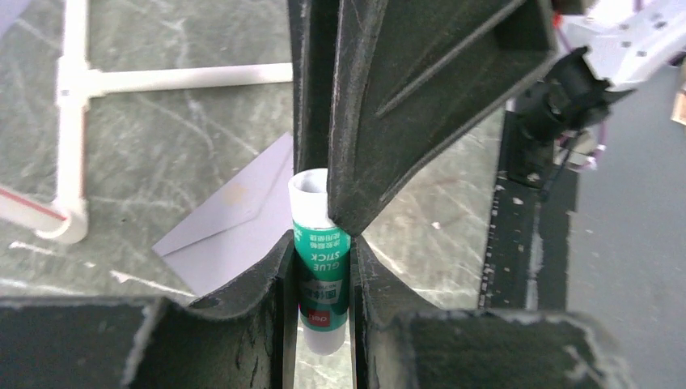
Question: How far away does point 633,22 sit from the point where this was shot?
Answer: Approx. 35.5 cm

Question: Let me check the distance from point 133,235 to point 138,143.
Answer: Approx. 12.0 cm

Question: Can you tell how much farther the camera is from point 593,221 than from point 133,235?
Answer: Approx. 9.3 cm

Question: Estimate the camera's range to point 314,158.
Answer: Approx. 11.2 cm

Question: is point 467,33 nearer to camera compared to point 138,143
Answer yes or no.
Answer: Yes

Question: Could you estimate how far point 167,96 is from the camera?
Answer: Approx. 47.2 cm

